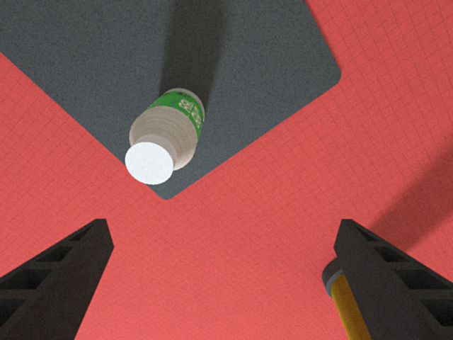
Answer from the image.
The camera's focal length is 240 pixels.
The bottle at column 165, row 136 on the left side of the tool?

Yes.

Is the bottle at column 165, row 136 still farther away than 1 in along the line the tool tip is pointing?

Yes.

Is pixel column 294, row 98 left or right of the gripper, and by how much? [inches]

Right: 3 in.

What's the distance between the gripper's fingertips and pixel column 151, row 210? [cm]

23 cm.

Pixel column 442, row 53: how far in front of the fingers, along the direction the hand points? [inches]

7 in.

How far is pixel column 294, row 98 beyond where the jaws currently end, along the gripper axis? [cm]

17 cm.

